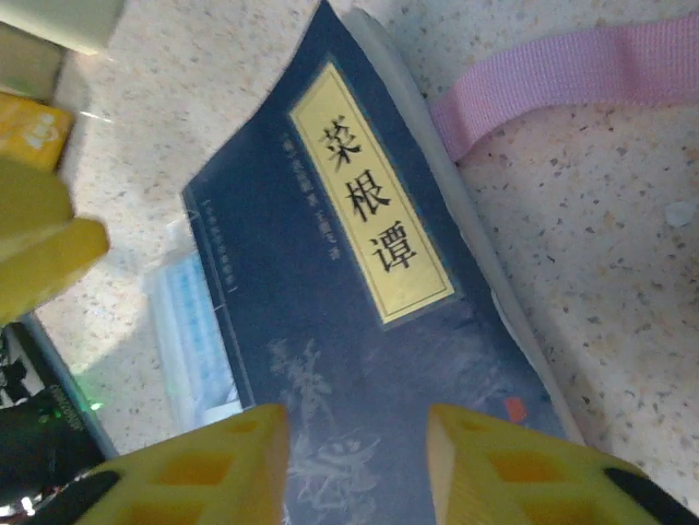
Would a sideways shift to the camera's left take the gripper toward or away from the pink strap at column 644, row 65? away from
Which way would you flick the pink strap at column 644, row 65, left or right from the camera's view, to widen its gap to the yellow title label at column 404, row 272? right
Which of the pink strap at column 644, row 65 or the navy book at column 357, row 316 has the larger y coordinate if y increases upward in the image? the pink strap
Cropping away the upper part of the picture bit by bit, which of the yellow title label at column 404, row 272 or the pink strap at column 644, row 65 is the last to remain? the yellow title label
